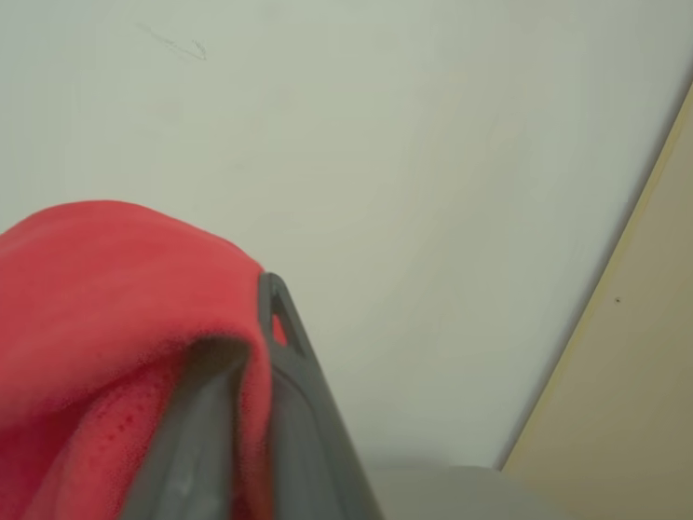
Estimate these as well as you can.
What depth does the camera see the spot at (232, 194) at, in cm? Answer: About 55.2 centimeters.
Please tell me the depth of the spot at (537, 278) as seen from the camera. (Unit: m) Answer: Roughly 0.864 meters from the viewpoint.
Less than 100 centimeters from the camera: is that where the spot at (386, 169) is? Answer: yes
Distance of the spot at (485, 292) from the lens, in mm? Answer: I'd estimate 810 millimeters.
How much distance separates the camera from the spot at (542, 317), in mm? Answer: Estimated at 904 millimeters.
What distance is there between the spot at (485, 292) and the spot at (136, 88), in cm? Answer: Roughly 61.6 centimeters.
